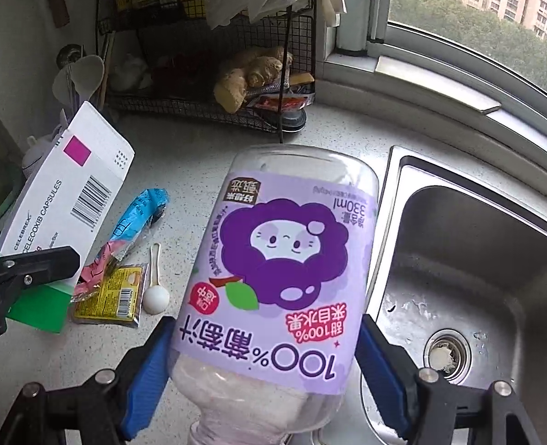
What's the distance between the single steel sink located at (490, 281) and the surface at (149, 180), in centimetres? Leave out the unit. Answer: 62.0
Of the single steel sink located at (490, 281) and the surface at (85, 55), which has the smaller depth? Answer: surface at (85, 55)
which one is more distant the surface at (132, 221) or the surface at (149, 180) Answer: surface at (149, 180)
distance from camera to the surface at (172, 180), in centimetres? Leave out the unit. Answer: 35.9
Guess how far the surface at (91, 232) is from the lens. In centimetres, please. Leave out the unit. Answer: 14.7
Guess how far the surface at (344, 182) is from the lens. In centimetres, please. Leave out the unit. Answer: 10.2
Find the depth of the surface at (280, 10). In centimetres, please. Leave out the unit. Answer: 26.3
